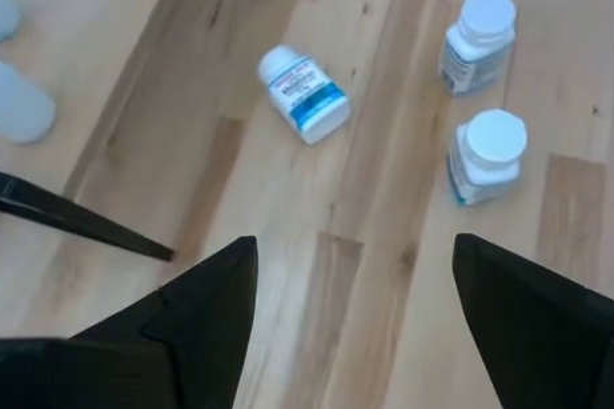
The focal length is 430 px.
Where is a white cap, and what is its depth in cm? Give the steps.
Position in the image: (496, 133)
Edges: (465, 139), (526, 139)
Size in pixels = 526 − 465 = 61 px
True size ≈ 3.9 cm
Depth = focal length × true size ÷ size in pixels = 430 × 3.9 ÷ 61 = 27.5 cm
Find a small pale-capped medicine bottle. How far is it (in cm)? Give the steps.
Position in the image: (307, 96)
Edges: (268, 52), (333, 128)
Size in pixels = √((333 − 268)² + (128 − 52)²) = 100 px
True size ≈ 9.0 cm
Depth = focal length × true size ÷ size in pixels = 430 × 9.0 ÷ 100 = 38.7 cm
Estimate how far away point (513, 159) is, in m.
0.283
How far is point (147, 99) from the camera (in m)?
0.430
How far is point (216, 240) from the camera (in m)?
0.373
